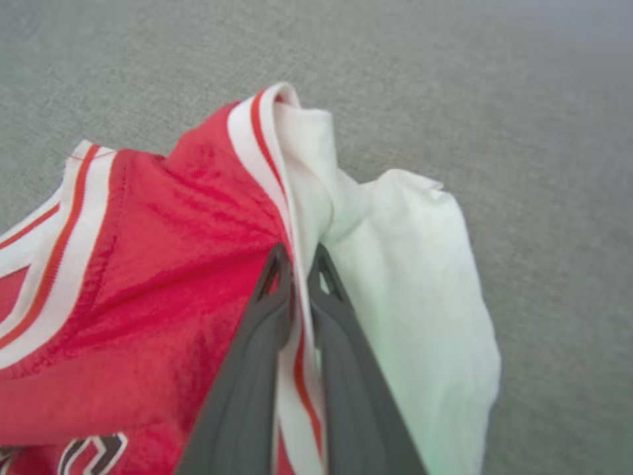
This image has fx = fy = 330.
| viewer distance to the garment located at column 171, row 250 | 13.0 cm |
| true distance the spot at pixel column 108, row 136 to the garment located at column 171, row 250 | 8.3 cm |
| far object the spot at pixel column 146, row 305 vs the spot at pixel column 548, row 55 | The spot at pixel column 548, row 55 |
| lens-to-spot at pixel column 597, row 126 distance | 18.1 cm |
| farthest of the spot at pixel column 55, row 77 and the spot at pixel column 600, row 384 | The spot at pixel column 55, row 77 |
